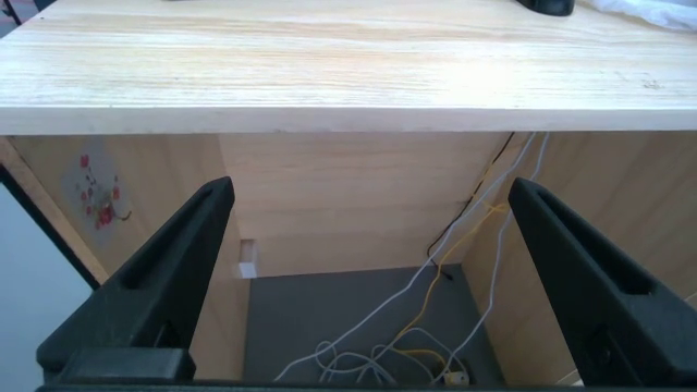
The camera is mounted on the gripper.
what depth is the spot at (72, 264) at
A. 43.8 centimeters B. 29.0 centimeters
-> B
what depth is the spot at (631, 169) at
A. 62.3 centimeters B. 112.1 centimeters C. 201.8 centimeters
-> A
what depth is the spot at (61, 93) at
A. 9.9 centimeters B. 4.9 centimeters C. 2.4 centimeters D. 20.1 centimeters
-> D
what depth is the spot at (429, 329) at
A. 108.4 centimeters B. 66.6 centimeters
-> A
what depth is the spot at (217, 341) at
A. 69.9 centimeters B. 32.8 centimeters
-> A
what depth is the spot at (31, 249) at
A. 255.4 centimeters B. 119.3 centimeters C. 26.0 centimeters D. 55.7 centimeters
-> C
